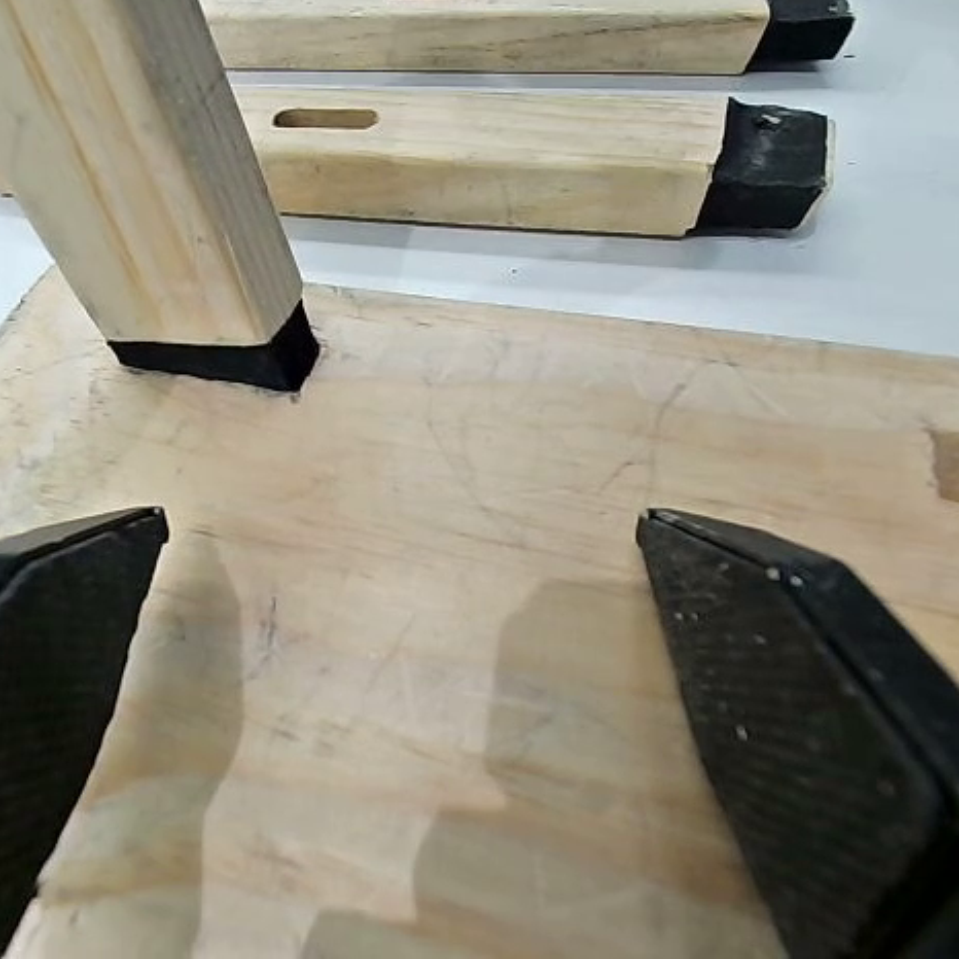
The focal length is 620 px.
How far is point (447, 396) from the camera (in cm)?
11.9
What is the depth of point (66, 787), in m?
0.075
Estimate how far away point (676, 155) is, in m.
0.140
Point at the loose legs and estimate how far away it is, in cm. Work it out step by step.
Pixel: (499, 151)
Edges: (530, 229), (534, 91)
Size in the image = sqrt((534 - 530)**2 + (229 - 91)**2) = 138 px
True size ~ 3.4 cm
Distance from the camera = focal length * true size / size in the image = 620 * 3.4 / 138 = 15.3 cm
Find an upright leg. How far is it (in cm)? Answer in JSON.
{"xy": [108, 155], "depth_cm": 9.2}
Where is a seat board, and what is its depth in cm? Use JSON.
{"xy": [540, 571], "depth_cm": 10.1}
